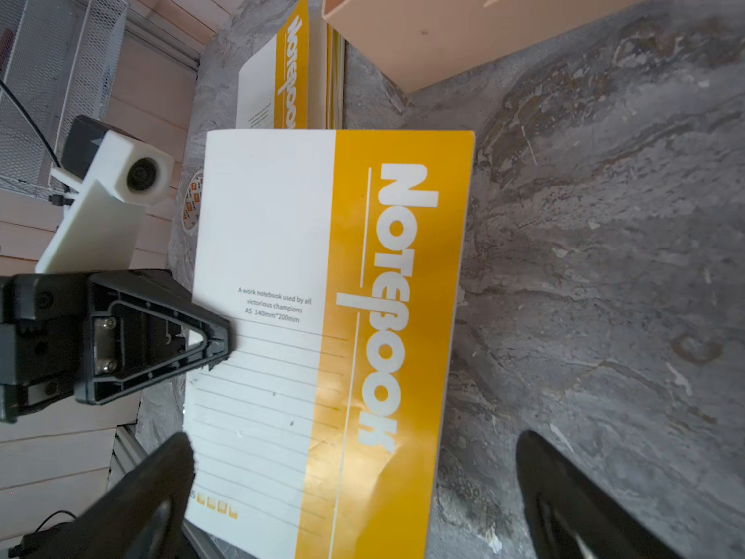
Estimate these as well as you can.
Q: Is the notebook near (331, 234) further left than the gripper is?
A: yes
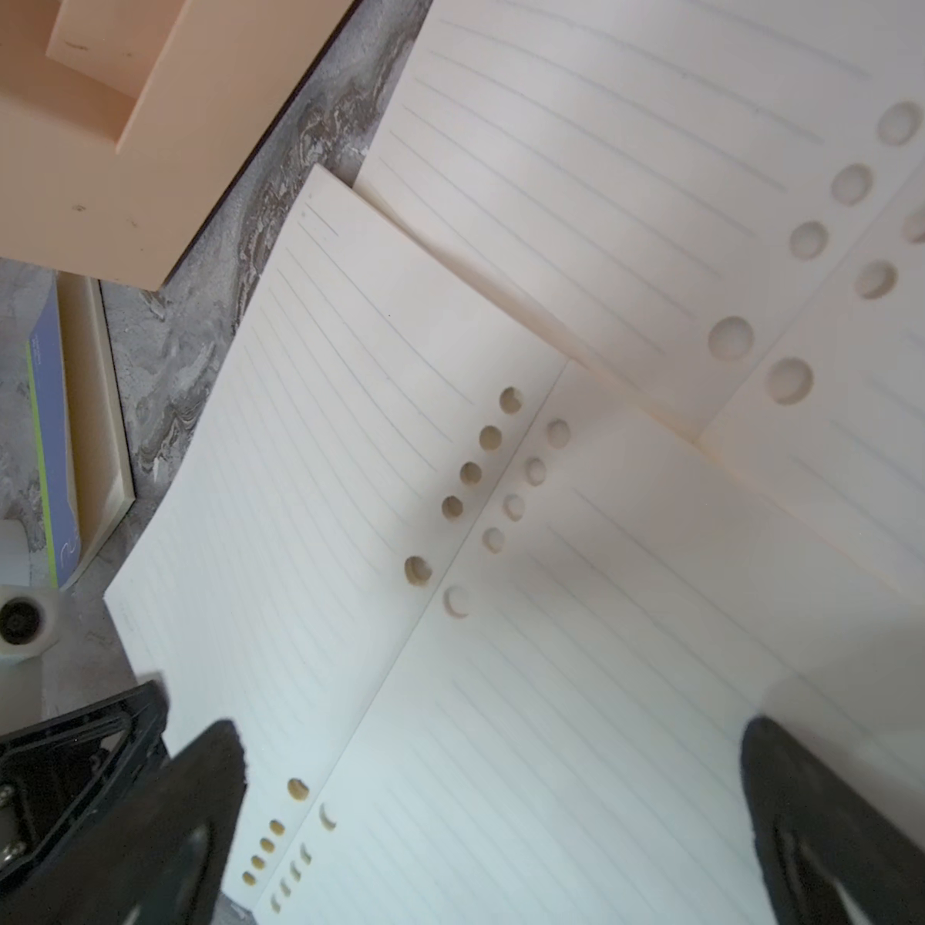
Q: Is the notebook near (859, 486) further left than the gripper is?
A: no
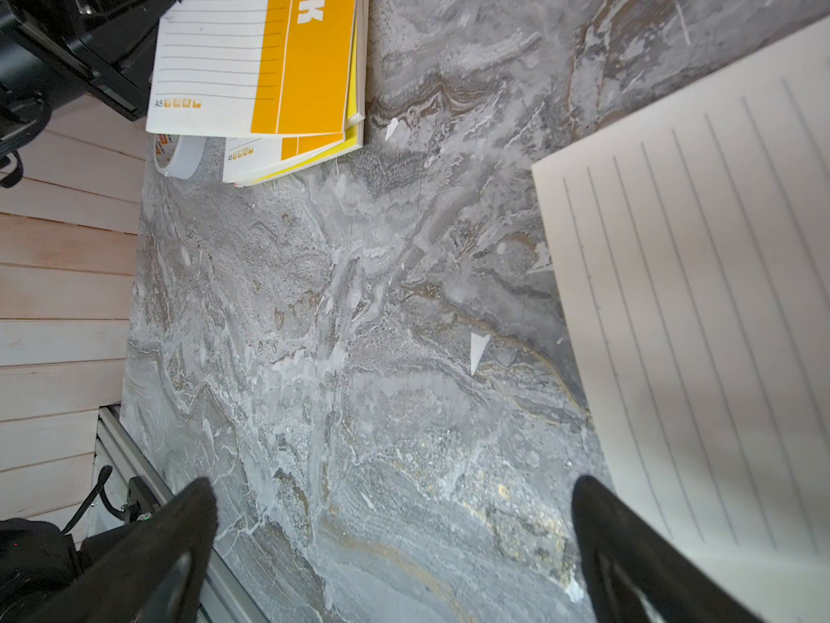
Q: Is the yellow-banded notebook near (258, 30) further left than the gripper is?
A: yes
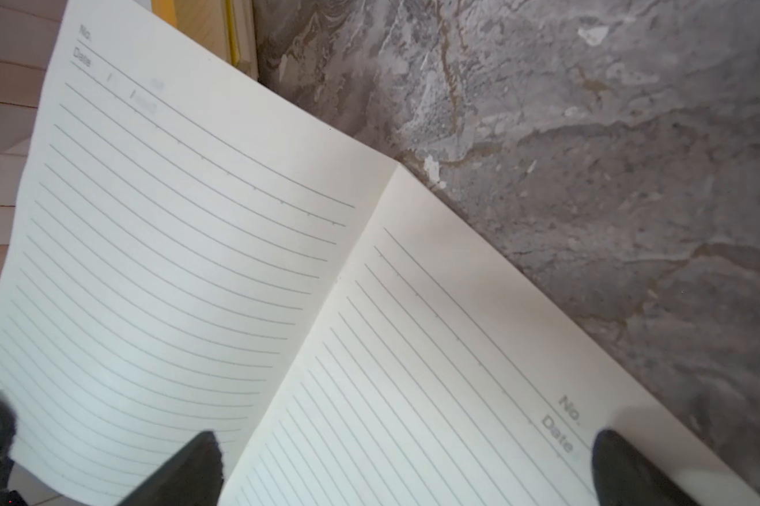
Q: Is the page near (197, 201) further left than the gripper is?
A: yes
